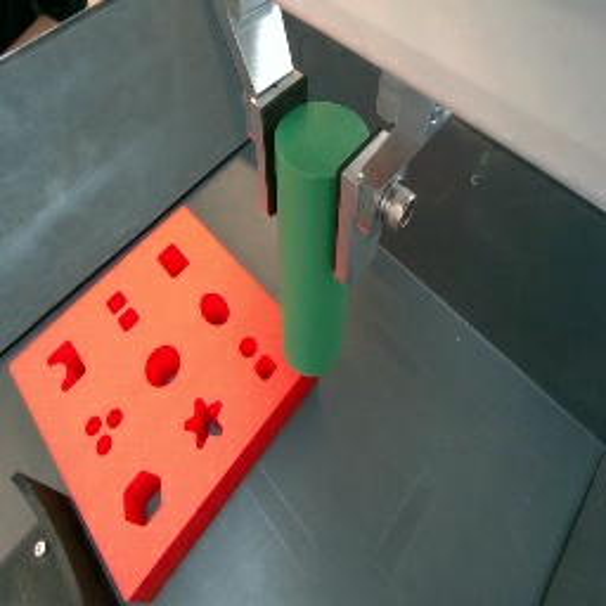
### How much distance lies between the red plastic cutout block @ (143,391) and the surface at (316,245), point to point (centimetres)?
They're about 28.2 cm apart.

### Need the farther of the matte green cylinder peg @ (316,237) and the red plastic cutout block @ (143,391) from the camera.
The farther one is the red plastic cutout block.

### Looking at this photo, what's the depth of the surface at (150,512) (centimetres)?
Depth: 35.1 cm.

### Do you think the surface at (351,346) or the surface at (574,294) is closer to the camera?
I'd say the surface at (574,294).

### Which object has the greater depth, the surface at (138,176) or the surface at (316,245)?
The surface at (138,176) is more distant.

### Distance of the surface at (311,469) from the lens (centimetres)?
Approximately 37.0 cm.

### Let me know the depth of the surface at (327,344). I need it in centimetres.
I'd say 17.9 cm.

